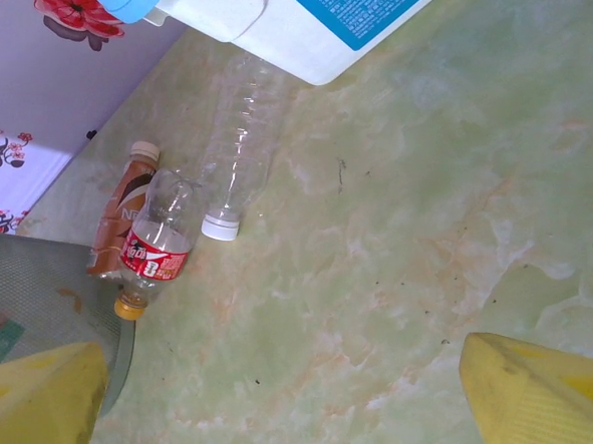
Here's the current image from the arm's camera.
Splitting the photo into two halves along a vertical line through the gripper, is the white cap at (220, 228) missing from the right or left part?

Right.

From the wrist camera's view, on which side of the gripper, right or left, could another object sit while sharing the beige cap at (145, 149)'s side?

Left.

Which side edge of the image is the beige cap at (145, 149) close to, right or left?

Left.

